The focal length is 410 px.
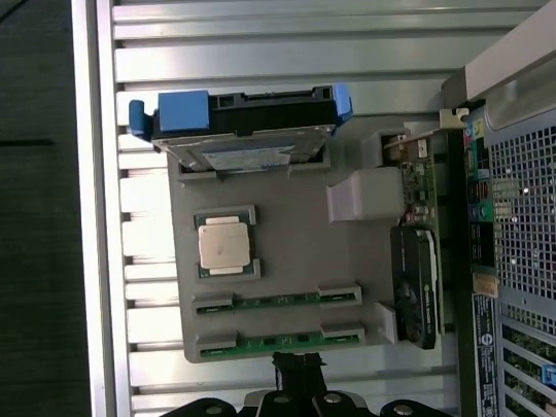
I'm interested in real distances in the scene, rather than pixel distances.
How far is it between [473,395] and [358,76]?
1.022ft

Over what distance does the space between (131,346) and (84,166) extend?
0.562 ft

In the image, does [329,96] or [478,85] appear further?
[478,85]

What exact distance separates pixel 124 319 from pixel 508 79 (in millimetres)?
364

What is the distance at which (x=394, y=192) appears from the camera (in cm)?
23.2

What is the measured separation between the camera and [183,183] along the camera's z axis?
365 millimetres

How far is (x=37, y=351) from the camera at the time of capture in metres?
1.194

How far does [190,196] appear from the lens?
1.200 feet

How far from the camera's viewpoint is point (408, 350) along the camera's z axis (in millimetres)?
372

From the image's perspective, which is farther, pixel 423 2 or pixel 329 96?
pixel 423 2

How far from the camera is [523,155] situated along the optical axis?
0.932 ft

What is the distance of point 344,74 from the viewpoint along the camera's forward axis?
38.1cm

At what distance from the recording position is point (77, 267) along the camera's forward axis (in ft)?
3.955

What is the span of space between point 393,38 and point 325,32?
6.5 cm

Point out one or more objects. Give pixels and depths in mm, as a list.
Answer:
- computer case (547, 202): 264 mm
- grey moulded holder (289, 244): 366 mm
- hard drive (243, 131): 220 mm
- dark expansion card (418, 285): 300 mm
- square silver processor (224, 246): 351 mm
- ram (279, 343): 349 mm

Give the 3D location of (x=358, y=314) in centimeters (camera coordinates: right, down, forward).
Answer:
(7.3, 9.6, 36.4)

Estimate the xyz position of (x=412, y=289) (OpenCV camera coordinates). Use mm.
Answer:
(104, 63, 311)

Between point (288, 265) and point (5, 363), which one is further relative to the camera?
point (5, 363)
